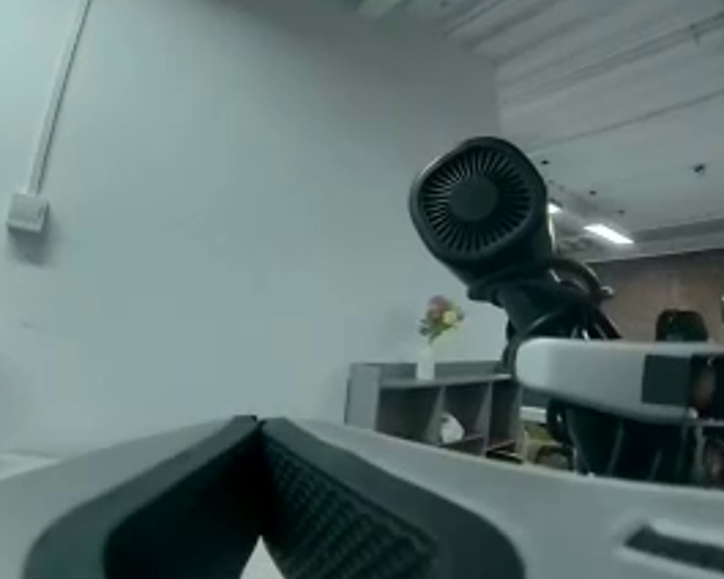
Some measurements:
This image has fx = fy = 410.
Operator: Which sits in front relative to the camera, pixel [517, 86] or pixel [9, 271]?
Options: pixel [517, 86] | pixel [9, 271]
Robot: pixel [9, 271]
Operator: Not the pixel distance, the real one: how far is pixel [323, 126] from pixel [520, 195]?
Options: 31.4 in | 49.6 in
Robot: 49.6 in
Operator: Can you tell how far pixel [168, 159] is from the camera?
Options: 166.0 in | 38.9 in | 80.3 in | 342.9 in
Robot: 38.9 in
Operator: depth from camera for pixel [520, 195]
Options: 8.2 in | 5.5 in
Robot: 8.2 in
Operator: Please report the distance between the lens and pixel [506, 427].
Options: 71.8 in | 197.0 in | 118.9 in | 43.3 in
Robot: 71.8 in
Operator: What's the z-distance of pixel [323, 126] from the camera?
Options: 233.7 in | 52.8 in | 25.1 in | 111.1 in
Robot: 52.8 in
Operator: Depth reading at pixel [181, 69]?
Options: 21.9 in | 12.2 in | 6.8 in | 39.5 in
Robot: 39.5 in
